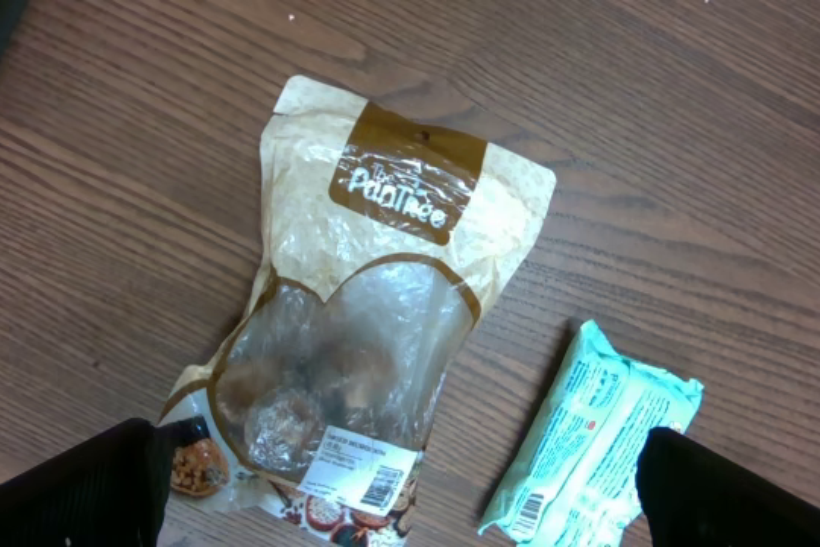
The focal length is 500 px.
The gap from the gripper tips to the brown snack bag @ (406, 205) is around 17.1 centimetres.
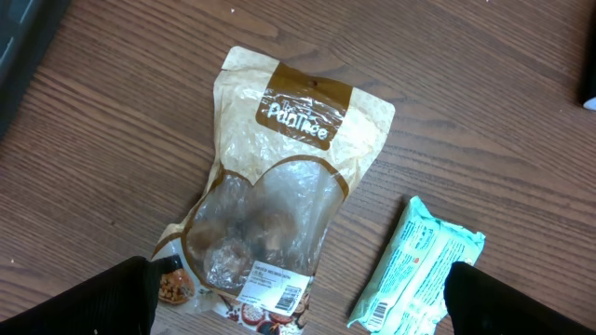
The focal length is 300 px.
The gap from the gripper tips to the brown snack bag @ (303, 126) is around 17.1 centimetres.
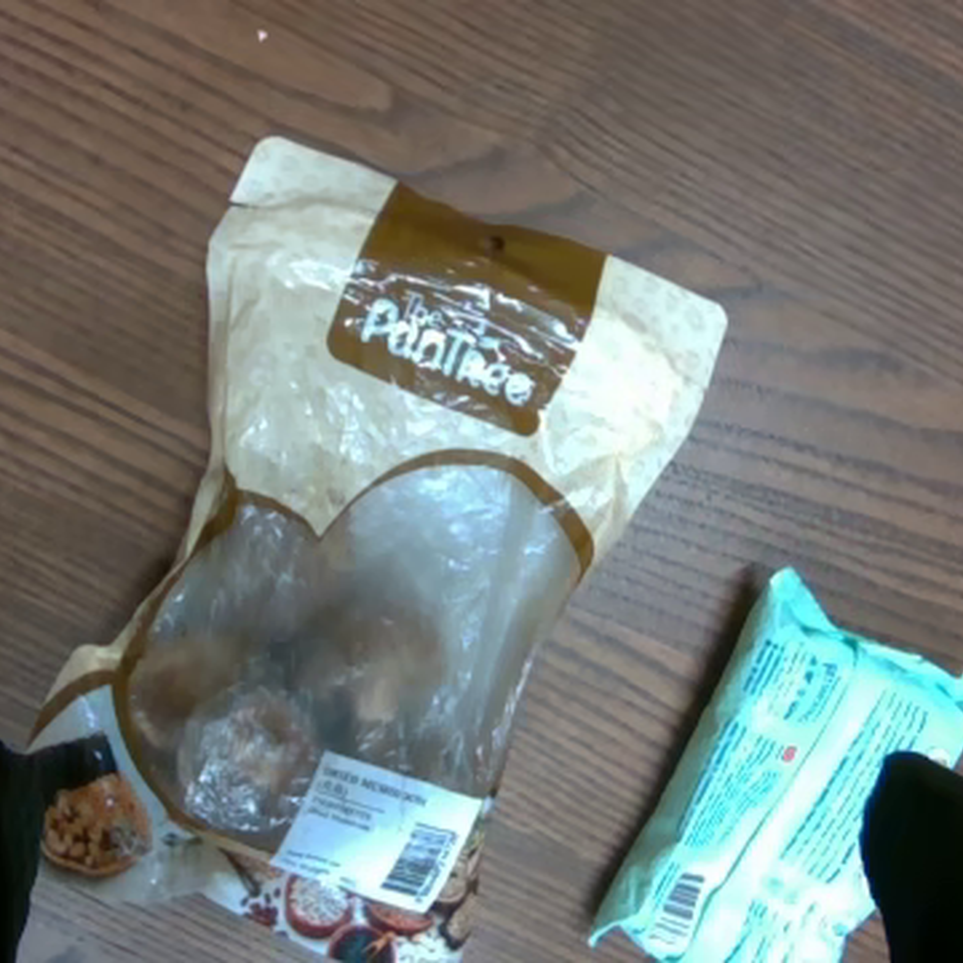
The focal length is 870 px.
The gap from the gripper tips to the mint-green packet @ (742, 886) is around 21.0 centimetres.
